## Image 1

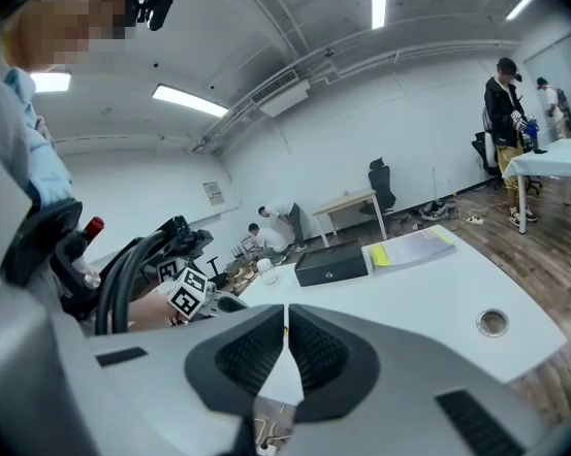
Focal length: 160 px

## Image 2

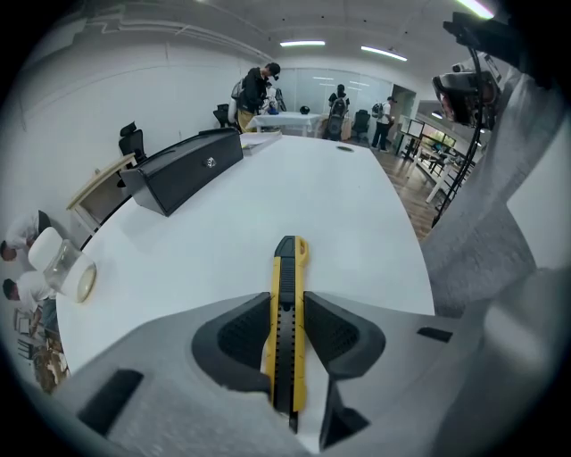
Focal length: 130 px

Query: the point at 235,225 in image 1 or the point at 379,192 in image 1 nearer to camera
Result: point at 379,192 in image 1
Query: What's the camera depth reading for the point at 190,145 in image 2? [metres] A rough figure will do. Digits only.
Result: 0.2
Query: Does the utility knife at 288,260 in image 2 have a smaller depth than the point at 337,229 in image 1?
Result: yes
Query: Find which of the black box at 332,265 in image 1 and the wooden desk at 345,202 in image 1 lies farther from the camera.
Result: wooden desk
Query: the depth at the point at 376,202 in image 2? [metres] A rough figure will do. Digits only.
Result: 0.2
